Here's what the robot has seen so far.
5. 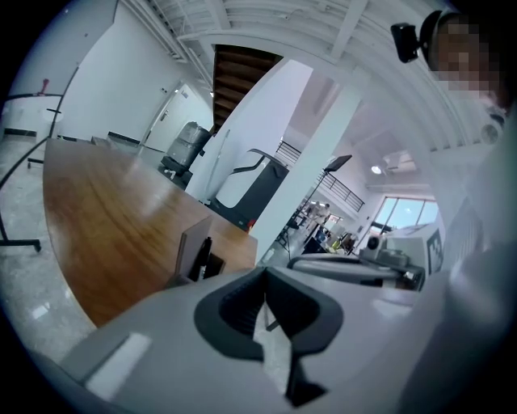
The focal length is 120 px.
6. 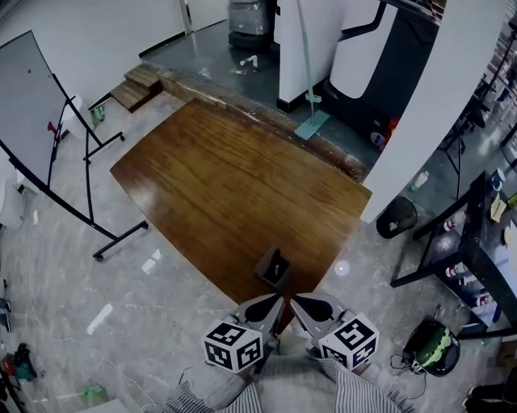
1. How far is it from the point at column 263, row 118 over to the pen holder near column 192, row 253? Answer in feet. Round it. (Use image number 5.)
7 ft
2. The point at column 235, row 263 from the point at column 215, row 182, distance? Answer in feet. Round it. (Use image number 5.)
4 ft
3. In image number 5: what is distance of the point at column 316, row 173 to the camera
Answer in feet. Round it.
3 ft
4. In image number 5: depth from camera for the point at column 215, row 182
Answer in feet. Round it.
5 ft
